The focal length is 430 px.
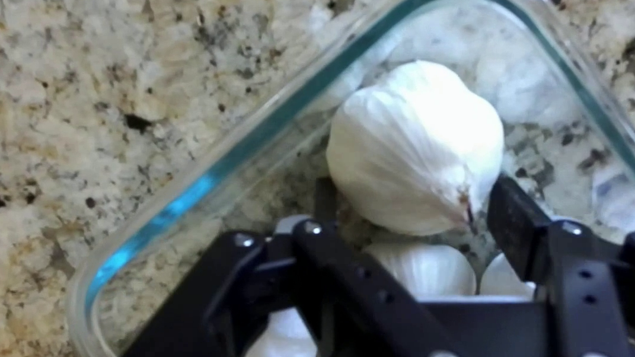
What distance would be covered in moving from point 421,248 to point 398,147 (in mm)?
48

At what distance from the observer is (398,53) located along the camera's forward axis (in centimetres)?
16.6

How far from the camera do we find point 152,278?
0.647ft

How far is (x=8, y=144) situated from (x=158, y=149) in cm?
6.2

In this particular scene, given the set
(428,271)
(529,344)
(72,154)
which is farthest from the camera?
(72,154)

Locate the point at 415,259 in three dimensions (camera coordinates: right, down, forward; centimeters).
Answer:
(3.8, 3.1, 16.6)

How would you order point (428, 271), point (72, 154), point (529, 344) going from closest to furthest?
1. point (529, 344)
2. point (428, 271)
3. point (72, 154)

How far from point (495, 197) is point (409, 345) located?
10.2 cm

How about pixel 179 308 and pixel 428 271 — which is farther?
pixel 428 271

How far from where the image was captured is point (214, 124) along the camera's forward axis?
178 mm

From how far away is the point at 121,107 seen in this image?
178 millimetres

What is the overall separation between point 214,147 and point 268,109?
28 mm

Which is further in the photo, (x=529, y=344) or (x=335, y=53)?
(x=335, y=53)

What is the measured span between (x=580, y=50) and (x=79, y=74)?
0.196 metres

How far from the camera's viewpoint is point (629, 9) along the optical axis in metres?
0.157

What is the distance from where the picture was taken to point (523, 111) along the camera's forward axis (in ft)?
0.557

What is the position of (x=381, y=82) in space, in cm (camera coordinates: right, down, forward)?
(2.4, -3.5, 15.9)

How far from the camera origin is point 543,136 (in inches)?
6.78

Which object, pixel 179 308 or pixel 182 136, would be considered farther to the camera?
pixel 182 136

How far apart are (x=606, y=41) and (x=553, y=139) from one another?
0.042 meters

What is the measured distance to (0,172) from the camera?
0.188 meters

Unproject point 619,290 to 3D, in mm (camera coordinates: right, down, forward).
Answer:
(79, 29, 111)

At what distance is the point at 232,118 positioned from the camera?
17.7 cm
